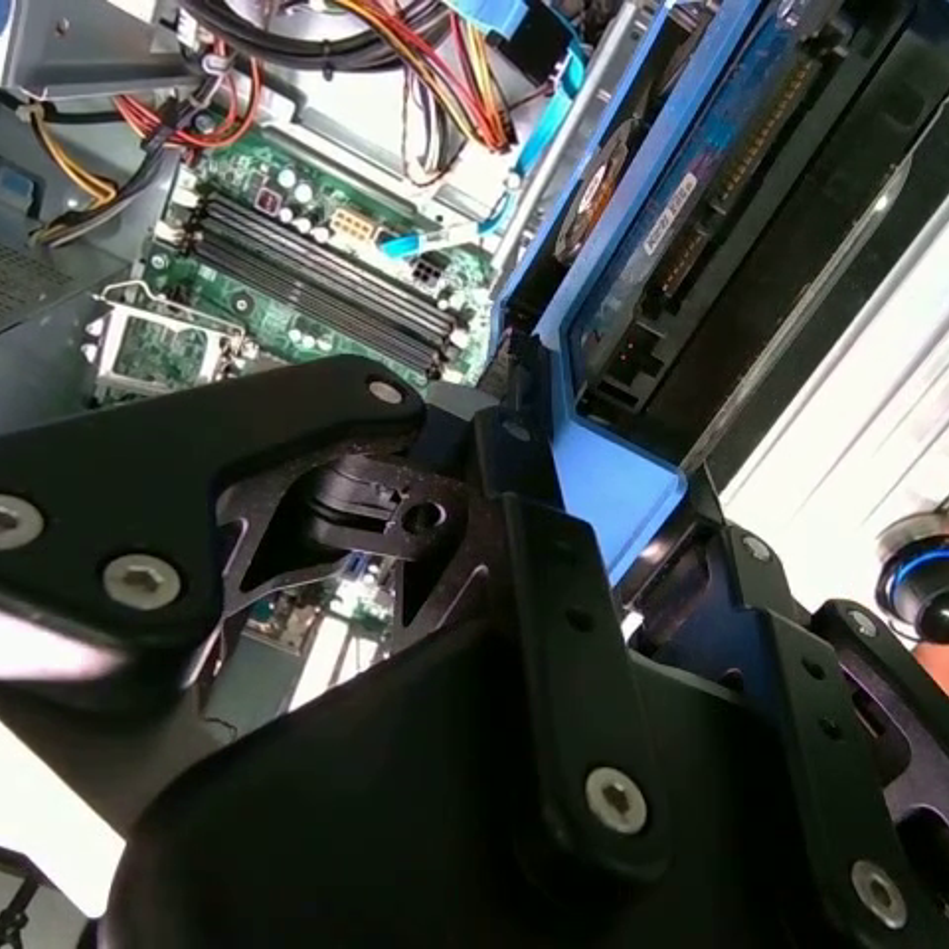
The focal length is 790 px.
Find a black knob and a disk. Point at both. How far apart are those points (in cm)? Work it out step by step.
Black knob: pixel (934, 582), depth: about 44.7 cm
Disk: pixel (702, 208), depth: about 12.6 cm
Gap in the image plane: about 22.3 cm
Depth gap = 44.7 - 12.6 = 32.1 cm
Total distance = sqrt(gap in the image plane^2 + depth gap^2) = sqrt(22.3^2 + 32.1^2) = 39.1 cm
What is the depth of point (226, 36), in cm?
28.3
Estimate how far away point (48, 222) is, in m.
0.374
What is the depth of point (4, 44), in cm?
21.6
